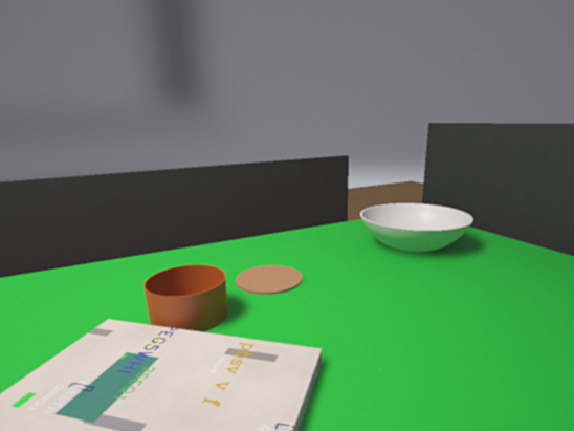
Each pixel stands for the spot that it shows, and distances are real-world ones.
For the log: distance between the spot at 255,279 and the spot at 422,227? 0.373 m
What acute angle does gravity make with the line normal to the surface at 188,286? 89 degrees
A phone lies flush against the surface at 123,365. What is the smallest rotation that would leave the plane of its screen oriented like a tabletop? 0 degrees
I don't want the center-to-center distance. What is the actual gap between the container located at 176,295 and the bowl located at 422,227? 0.284 m
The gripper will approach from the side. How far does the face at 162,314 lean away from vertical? 1 degree
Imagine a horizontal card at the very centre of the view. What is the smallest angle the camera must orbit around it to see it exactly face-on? 76 degrees
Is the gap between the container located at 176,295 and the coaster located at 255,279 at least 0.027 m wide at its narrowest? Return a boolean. True
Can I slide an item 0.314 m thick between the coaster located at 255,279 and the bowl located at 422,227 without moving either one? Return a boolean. False
